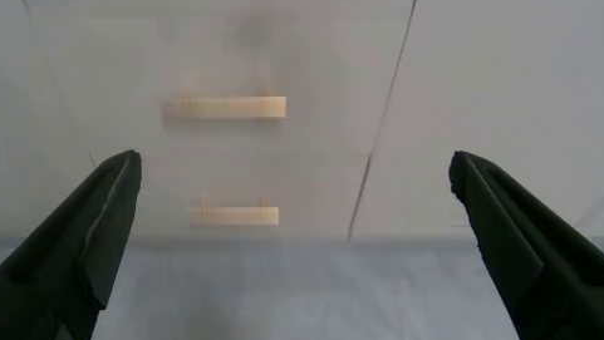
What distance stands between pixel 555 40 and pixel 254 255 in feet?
1.860

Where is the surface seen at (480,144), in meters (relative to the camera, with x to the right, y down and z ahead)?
(0.232, -0.033, 0.556)

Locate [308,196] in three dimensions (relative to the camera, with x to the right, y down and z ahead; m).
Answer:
(0.008, 0.038, 0.604)

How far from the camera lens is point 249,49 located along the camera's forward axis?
0.420 meters

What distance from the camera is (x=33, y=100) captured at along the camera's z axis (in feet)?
1.489

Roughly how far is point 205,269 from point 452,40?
1.820ft

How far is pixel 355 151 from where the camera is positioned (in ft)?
1.782

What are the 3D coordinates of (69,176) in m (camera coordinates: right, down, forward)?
(-0.327, 0.009, 0.553)

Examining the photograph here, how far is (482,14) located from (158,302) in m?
0.639

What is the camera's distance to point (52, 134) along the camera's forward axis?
494 millimetres

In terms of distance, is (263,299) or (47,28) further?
(263,299)

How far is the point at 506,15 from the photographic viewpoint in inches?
16.59

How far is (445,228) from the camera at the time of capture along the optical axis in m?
0.696

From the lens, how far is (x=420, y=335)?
713 millimetres

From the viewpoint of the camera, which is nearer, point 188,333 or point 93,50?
point 93,50

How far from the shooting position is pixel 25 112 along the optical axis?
0.466 metres

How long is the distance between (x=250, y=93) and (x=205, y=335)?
428 mm

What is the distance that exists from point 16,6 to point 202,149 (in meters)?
0.246

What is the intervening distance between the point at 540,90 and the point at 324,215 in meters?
0.324

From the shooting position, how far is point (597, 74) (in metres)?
0.488
